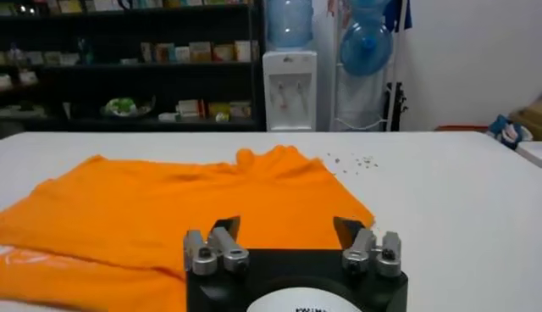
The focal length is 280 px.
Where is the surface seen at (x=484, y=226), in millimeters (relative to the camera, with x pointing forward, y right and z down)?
(352, 267, 86)

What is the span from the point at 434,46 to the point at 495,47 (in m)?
0.345

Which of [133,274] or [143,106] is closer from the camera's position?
[133,274]

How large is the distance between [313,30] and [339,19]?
336 mm

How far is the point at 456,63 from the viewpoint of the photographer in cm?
173.2

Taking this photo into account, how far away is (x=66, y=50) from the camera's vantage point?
2055 millimetres

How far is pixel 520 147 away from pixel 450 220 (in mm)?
323

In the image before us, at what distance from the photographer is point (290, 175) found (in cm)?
48.7

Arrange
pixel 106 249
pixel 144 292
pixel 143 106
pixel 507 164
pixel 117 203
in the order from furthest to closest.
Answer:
pixel 143 106 → pixel 507 164 → pixel 117 203 → pixel 106 249 → pixel 144 292

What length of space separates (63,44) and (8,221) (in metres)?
2.210

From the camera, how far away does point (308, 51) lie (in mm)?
1553

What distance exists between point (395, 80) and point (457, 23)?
606mm

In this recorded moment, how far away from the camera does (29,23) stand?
2.008m

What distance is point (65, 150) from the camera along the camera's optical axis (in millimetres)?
646

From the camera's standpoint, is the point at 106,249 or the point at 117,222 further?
the point at 117,222

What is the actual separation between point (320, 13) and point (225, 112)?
87.1cm

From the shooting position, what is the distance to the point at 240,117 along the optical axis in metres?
1.903

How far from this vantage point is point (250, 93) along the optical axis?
6.464ft

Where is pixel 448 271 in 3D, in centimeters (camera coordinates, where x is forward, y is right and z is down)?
(29.3, 18.4, 11.9)

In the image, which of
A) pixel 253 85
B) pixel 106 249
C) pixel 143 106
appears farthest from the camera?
pixel 143 106

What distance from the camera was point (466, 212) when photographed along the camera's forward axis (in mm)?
379

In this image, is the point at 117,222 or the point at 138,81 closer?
the point at 117,222

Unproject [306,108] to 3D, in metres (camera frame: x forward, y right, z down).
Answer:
(1.634, 0.187, -0.291)
